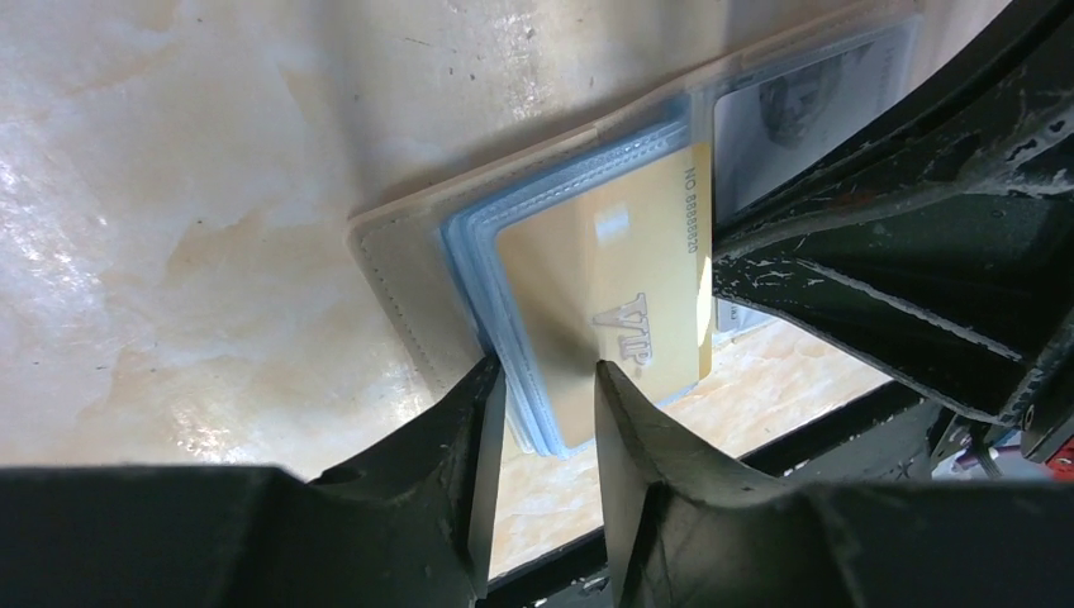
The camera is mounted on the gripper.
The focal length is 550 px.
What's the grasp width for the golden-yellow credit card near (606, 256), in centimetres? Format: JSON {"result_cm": 5.3}
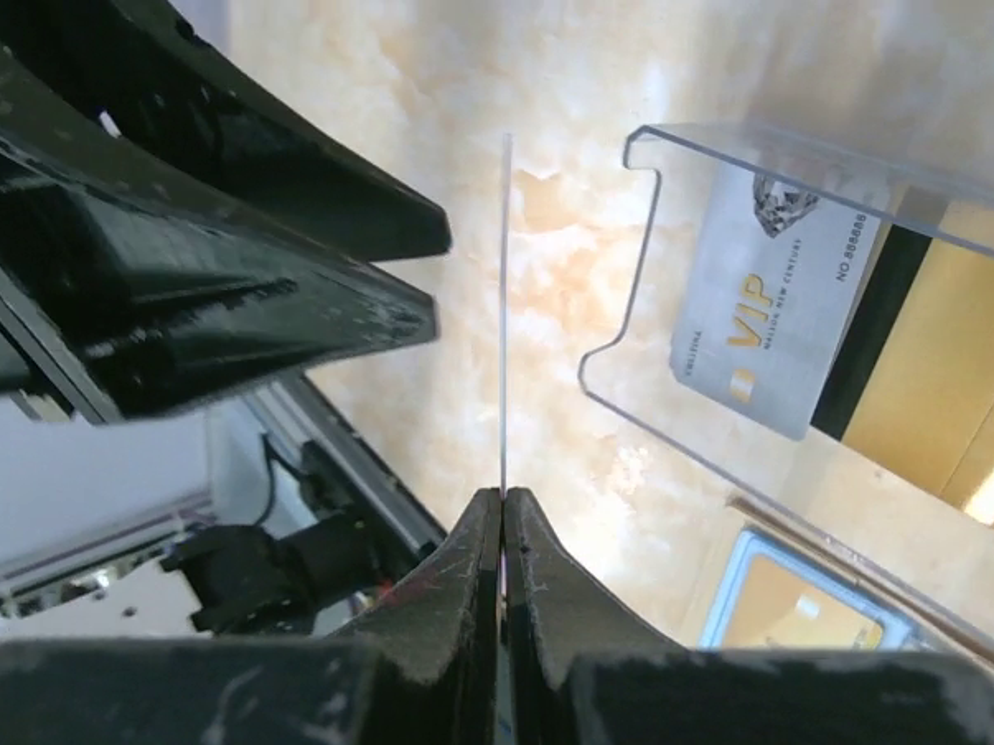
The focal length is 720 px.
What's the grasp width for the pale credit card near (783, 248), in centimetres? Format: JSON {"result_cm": 5.6}
